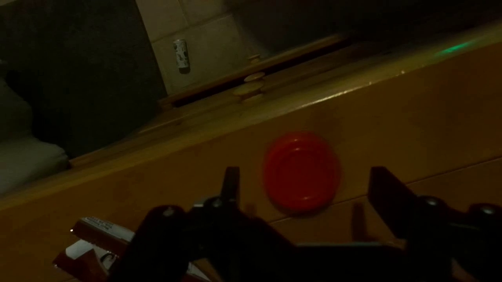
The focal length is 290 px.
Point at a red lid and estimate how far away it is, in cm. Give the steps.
Position in the image: (302, 169)
Opposite edges: (262, 176), (340, 170)
Apparent span = sqrt((340 - 262)**2 + (176 - 170)**2) = 78 px
True span ~ 5.7 cm
Depth = focal length * true span / apparent span = 290 * 5.7 / 78 = 21.2 cm
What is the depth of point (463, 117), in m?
0.19
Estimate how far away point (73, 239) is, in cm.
23.6
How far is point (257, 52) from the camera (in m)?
1.00
